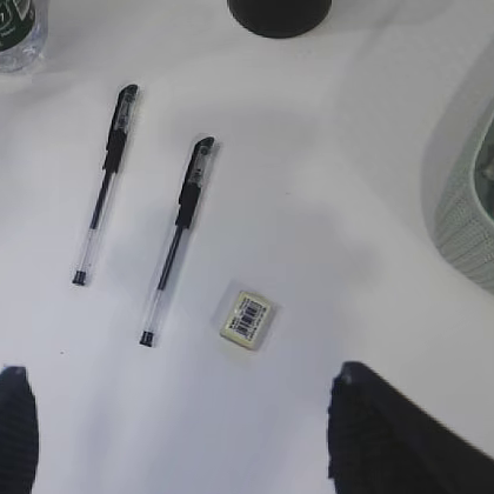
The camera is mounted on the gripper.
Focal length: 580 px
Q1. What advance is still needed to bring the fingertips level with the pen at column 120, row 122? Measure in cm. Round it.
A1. 31 cm

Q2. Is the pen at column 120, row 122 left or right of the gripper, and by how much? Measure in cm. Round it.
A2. left 4 cm

